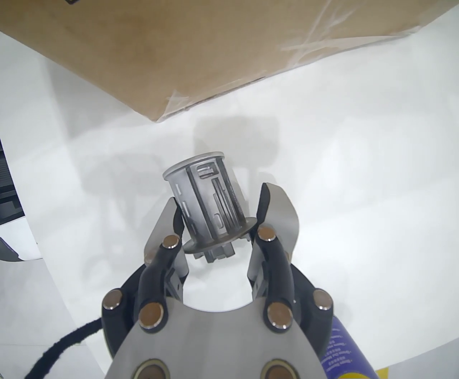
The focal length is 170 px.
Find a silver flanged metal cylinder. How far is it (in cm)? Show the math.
Position in the image: (214, 217)
Edges: (194, 156), (227, 256)
Apparent span = sqrt((227 - 194)^2 + (256 - 156)^2) = 105 px
Real span: about 6.4 cm
Depth = focal length * real span / apparent span = 170 * 6.4 / 105 = 10.4 cm
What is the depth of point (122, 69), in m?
0.074
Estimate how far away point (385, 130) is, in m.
0.138
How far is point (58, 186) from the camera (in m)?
0.162
